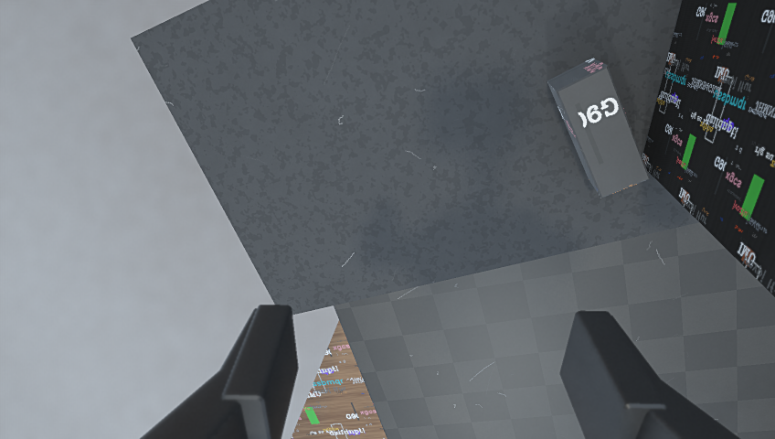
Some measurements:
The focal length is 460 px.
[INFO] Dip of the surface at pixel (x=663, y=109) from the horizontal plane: 90 deg
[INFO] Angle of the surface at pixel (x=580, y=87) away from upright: 89 deg
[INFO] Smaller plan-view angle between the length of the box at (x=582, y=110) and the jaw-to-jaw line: 60 deg
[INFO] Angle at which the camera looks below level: 63 deg
